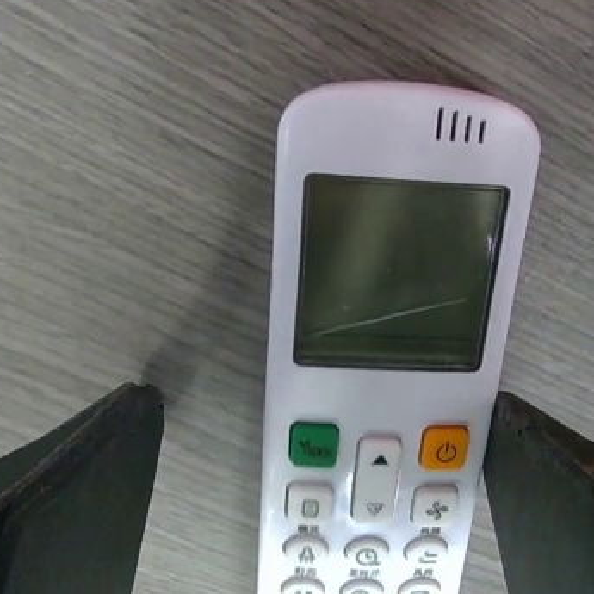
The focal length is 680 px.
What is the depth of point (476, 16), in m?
0.12
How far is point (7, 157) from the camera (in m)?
0.13
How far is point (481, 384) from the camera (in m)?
0.13
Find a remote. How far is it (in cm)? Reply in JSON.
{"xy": [403, 178], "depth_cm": 11.4}
